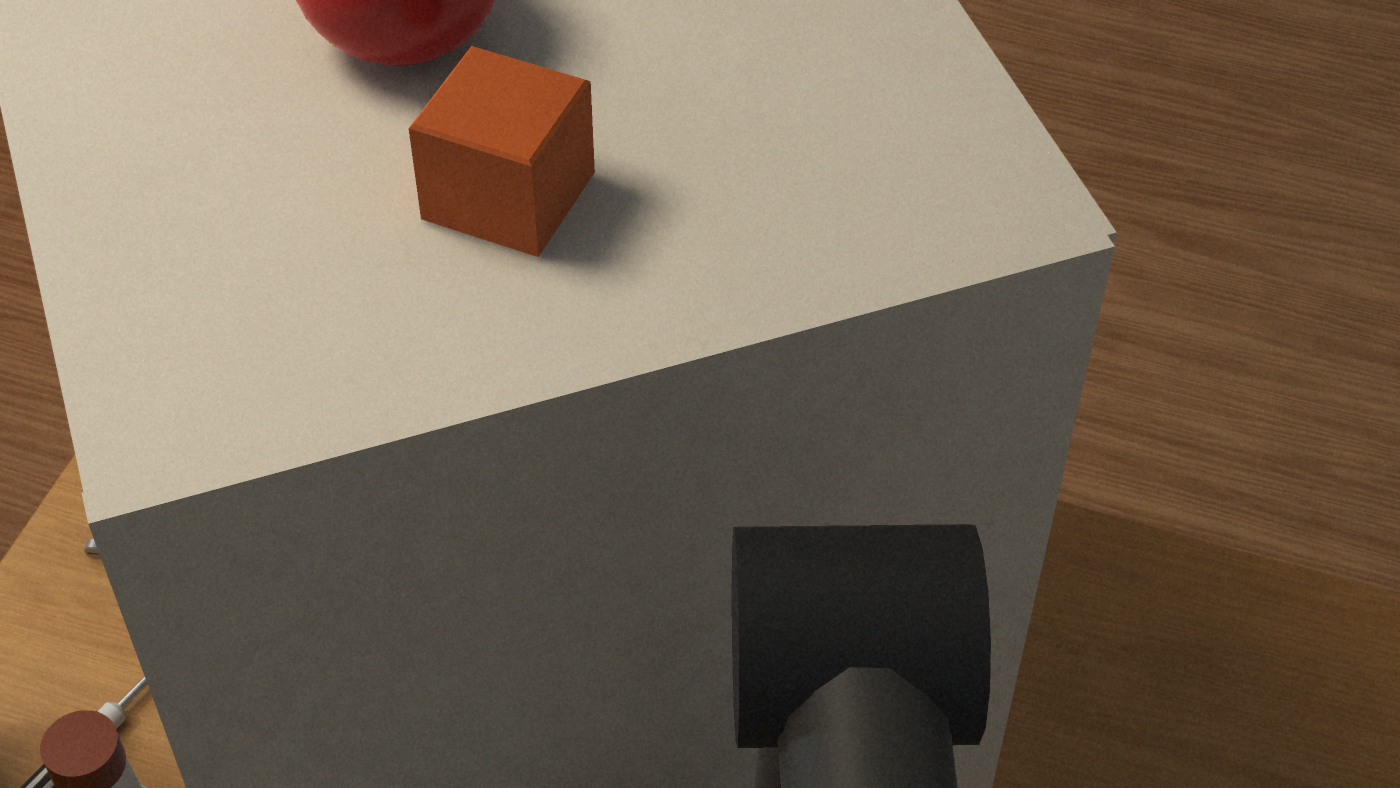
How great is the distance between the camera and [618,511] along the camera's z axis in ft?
2.087

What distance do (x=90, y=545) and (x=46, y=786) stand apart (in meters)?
0.151

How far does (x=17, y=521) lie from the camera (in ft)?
6.689

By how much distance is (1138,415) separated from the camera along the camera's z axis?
6.998 ft

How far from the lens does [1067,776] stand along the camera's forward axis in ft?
3.521

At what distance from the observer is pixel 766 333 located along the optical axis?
601 millimetres

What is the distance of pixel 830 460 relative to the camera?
65.5cm

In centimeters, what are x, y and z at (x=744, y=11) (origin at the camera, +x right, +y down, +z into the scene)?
(1.5, -12.8, 69.4)

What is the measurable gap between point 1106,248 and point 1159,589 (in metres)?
0.562

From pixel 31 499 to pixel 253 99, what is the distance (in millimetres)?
1498

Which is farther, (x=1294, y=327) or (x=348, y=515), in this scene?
(x=1294, y=327)

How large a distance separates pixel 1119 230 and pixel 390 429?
5.979 feet

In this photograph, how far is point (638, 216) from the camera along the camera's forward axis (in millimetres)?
632

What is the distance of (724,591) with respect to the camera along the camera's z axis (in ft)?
2.264

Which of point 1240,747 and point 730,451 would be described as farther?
point 1240,747

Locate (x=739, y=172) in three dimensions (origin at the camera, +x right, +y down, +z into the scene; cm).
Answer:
(1.2, -6.9, 64.5)
